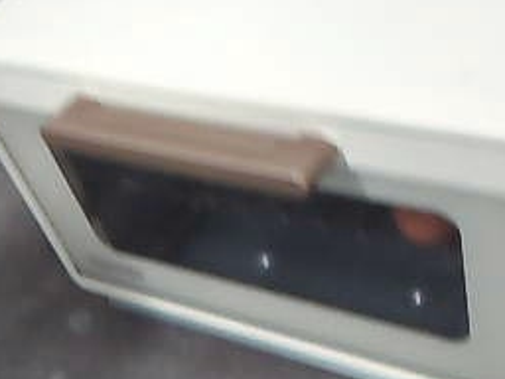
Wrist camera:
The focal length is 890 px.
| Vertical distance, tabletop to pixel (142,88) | 19.9 cm |
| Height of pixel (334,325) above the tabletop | 5.4 cm |
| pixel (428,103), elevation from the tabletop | 20.3 cm |
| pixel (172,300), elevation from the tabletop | 3.2 cm |
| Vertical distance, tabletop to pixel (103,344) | 0.0 cm |
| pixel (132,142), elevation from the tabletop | 19.0 cm |
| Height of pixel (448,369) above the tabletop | 4.4 cm |
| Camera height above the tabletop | 40.7 cm |
